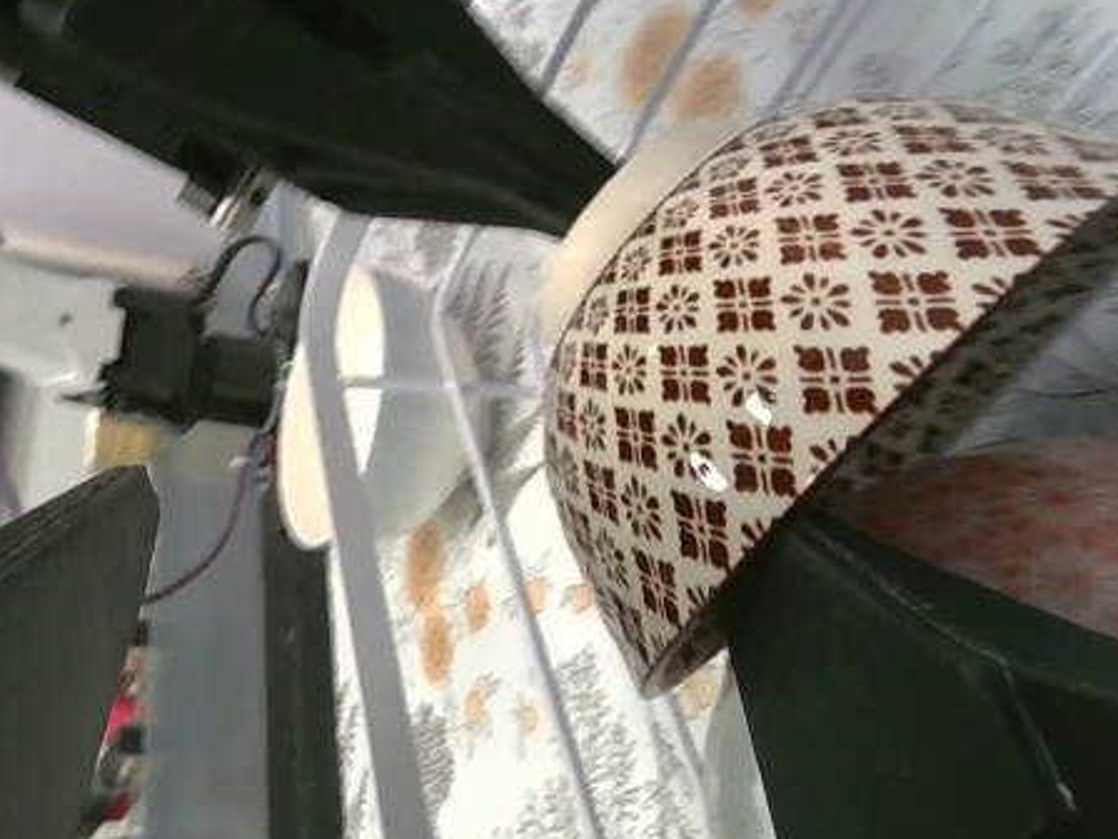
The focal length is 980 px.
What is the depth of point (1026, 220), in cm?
10.5
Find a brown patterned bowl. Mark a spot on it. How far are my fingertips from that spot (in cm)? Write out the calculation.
Where the fingertips would meet: at (428, 484), depth: about 14.9 cm
Brown patterned bowl: at (754, 365), depth: about 11.5 cm
Forward = object depth - fingertip depth = 11.5 - 14.9 = -3.4 cm
Right of the fingertips: about 3.9 cm
Down from the fingertips: about -1.8 cm
Distance = sqrt(forward^2 + right^2 + down^2) = sqrt((-3.4)^2 + 3.9^2 + (-1.8)^2) = 5.5 cm
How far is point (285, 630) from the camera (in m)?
0.61
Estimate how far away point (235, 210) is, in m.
0.23
